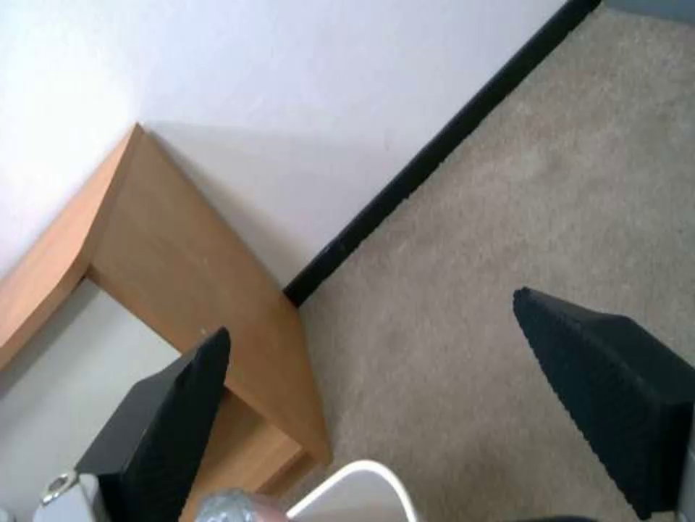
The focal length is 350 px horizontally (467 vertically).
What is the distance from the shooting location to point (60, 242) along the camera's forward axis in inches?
16.97

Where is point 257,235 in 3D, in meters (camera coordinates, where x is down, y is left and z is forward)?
(-0.047, 0.192, 0.738)

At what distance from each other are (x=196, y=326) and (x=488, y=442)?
1.359 ft

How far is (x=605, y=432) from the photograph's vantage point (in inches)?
3.40

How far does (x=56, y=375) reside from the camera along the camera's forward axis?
0.372 metres

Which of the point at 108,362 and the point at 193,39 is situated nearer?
the point at 108,362

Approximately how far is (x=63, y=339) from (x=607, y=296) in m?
0.680

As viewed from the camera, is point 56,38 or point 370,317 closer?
point 56,38

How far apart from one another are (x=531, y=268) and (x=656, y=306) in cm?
16.3

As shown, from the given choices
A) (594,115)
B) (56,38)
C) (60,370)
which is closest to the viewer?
(60,370)

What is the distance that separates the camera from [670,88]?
1.930 feet

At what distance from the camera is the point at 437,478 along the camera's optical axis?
50.4 centimetres

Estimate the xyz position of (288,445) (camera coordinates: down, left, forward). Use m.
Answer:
(0.223, 0.099, 0.579)

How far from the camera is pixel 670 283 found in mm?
462

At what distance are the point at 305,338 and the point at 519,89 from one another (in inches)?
24.57

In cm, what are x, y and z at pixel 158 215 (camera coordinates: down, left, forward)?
(-5.3, 26.8, 49.1)

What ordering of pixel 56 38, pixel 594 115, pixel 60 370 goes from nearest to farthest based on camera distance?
pixel 60 370 < pixel 56 38 < pixel 594 115

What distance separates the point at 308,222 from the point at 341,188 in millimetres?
89

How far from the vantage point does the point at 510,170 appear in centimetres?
68.6

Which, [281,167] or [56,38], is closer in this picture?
[56,38]

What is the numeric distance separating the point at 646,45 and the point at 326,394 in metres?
0.786

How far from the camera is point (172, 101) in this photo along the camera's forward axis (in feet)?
1.920

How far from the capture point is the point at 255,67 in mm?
601
